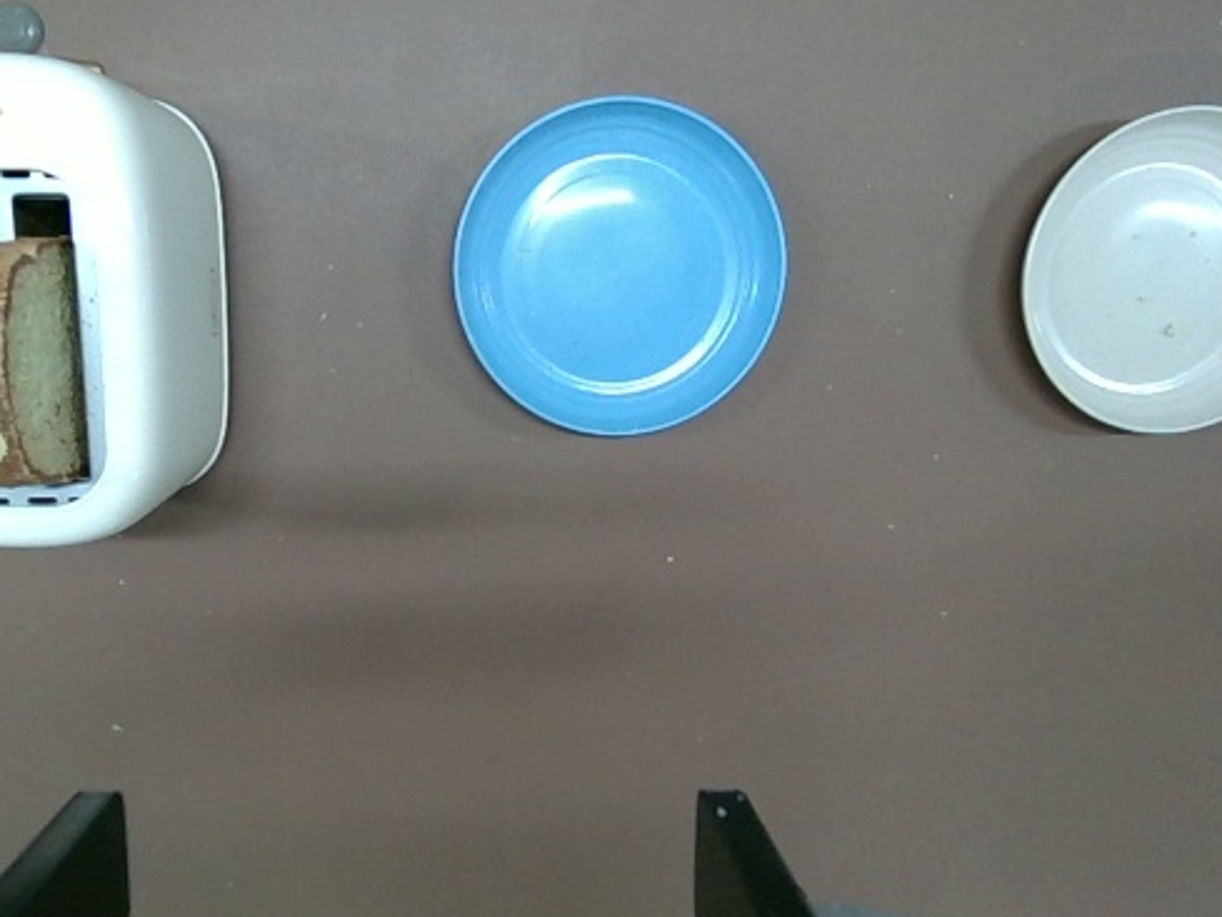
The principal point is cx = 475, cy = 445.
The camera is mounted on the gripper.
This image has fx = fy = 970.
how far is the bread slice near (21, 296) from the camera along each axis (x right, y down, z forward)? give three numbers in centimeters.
(-18.4, -6.1, 39.0)
